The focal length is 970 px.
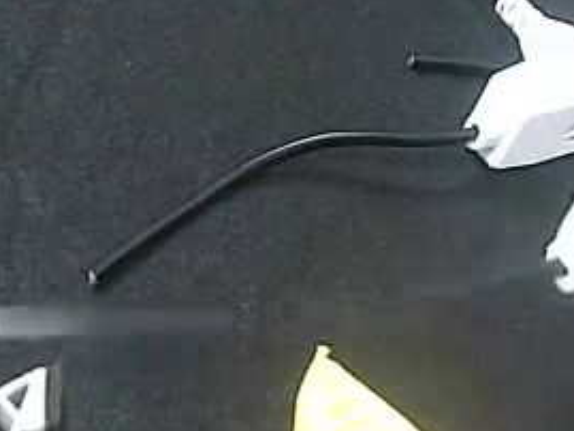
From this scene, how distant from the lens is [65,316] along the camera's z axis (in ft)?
0.81

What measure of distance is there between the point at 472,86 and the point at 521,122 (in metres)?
0.04

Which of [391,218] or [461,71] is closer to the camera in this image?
[391,218]

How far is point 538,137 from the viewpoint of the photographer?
0.992 feet

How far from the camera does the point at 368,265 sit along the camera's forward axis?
0.28 meters

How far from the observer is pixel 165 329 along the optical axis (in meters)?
0.25

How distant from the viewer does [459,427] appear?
26.3 cm

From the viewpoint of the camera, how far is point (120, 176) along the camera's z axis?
274 millimetres

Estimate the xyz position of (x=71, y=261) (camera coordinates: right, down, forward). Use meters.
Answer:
(-0.058, 0.012, 0.256)

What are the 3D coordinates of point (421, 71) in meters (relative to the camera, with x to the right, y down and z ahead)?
(0.042, -0.046, 0.325)

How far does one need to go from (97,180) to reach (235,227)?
42 millimetres

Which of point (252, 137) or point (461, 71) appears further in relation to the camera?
point (461, 71)

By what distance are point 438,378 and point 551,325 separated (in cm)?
3.9

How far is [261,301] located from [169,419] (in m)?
0.04

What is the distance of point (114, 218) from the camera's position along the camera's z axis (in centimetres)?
26.7

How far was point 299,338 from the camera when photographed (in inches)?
10.40

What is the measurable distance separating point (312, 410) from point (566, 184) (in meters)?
0.21

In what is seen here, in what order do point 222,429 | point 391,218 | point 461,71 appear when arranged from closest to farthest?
point 222,429
point 391,218
point 461,71

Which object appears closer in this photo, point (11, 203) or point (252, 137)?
point (11, 203)

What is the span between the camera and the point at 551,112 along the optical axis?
0.971ft

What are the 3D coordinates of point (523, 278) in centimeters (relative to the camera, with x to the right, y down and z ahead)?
(6.6, 1.8, 29.3)

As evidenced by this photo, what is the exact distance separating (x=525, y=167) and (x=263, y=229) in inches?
3.45

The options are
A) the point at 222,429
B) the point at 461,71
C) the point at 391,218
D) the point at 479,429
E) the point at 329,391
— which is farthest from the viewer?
the point at 461,71
